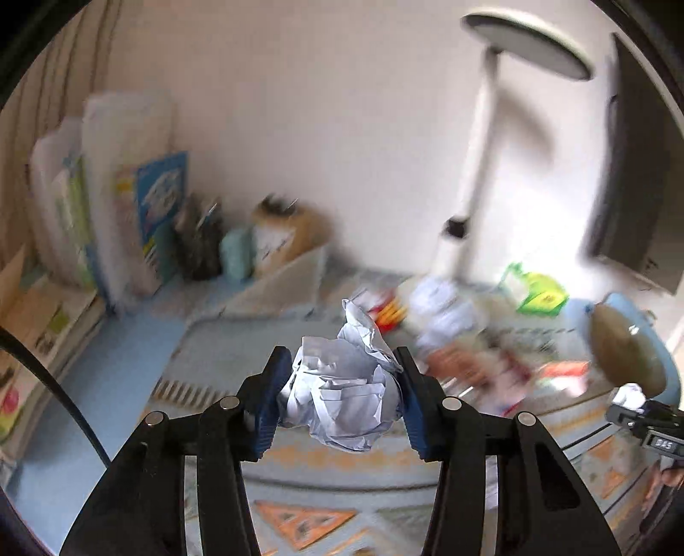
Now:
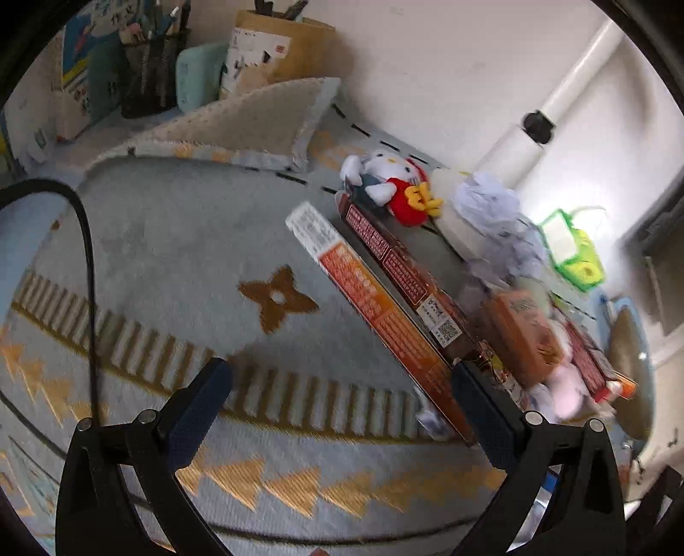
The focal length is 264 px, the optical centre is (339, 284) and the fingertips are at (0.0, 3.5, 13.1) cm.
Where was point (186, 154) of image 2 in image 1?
[253, 315]
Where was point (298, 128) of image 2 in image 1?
[311, 287]
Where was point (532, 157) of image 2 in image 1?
[460, 249]
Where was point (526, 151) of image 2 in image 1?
[450, 249]
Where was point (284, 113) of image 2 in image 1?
[301, 280]
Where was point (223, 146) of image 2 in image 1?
[273, 308]
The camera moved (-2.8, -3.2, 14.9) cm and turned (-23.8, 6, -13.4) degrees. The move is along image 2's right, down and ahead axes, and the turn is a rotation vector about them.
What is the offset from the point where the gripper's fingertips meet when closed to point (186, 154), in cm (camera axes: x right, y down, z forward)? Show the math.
Match in image 1: (253, 315)
Lens distortion: too large to triangulate
Depth by eye ≈ 13.8 cm
Right of the camera ≈ -10.2 cm
Down from the camera ≈ -8.7 cm
Offset = (right, down, depth) - fingertips = (-10.2, -8.7, 13.8) - (0.0, 3.5, 13.1) = (-10.2, -12.2, 0.7) cm
Between the fingers? no
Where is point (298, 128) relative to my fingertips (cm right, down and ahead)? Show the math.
Match in image 1: (311, 287)
Lens distortion: too large to triangulate
Depth by eye ≈ 18.2 cm
Right of the camera ≈ -3.3 cm
Down from the camera ≈ -12.4 cm
Offset = (right, down, depth) - fingertips = (-3.3, -12.4, 18.2) - (0.0, 3.5, 13.1) = (-3.3, -15.9, 5.1) cm
Between the fingers? no
